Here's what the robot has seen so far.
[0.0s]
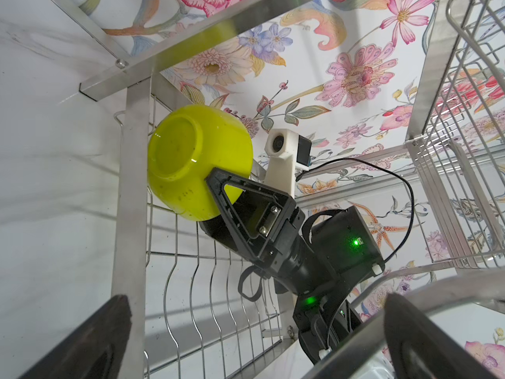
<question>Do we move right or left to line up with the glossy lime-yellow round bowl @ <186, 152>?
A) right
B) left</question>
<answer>B)</answer>
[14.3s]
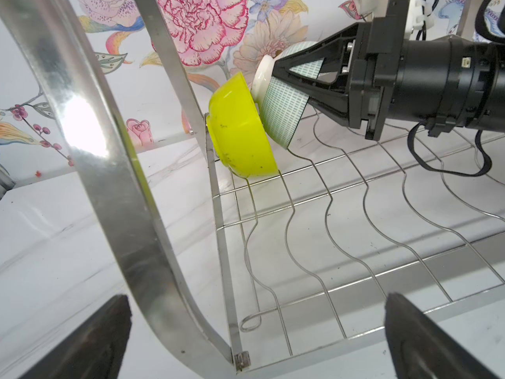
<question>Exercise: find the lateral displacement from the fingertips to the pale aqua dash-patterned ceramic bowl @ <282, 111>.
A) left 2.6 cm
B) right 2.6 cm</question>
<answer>B)</answer>
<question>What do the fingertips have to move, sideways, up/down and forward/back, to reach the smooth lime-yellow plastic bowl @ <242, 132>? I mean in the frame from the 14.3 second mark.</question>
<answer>Left 1.1 cm, up 0.1 cm, forward 16.7 cm.</answer>
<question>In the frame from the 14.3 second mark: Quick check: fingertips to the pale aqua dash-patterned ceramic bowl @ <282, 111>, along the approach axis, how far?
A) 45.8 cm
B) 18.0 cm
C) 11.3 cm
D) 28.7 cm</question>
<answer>B)</answer>
